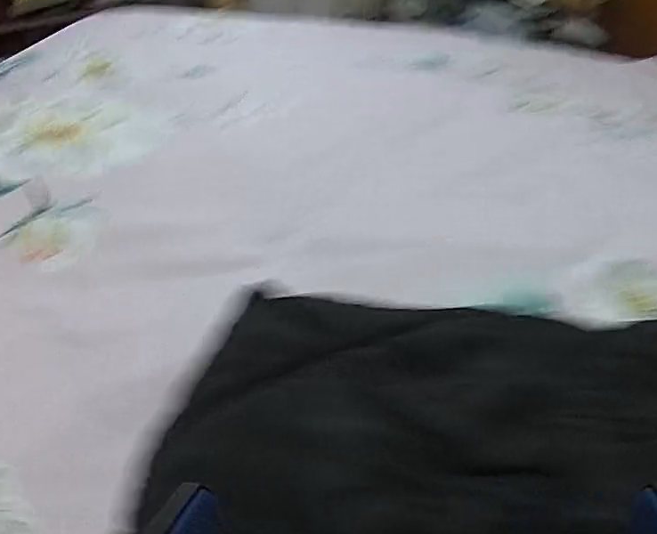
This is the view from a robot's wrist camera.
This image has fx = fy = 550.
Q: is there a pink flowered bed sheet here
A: Yes
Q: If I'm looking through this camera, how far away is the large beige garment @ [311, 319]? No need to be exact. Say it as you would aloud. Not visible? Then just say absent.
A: absent
